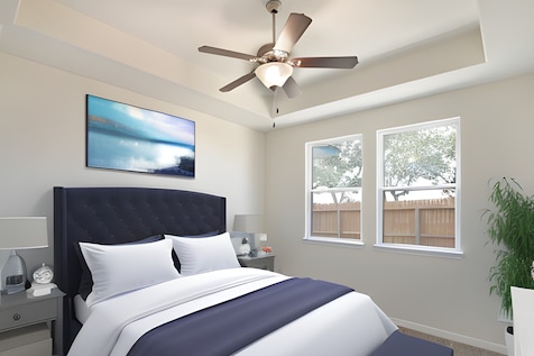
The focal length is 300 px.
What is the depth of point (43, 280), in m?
2.389
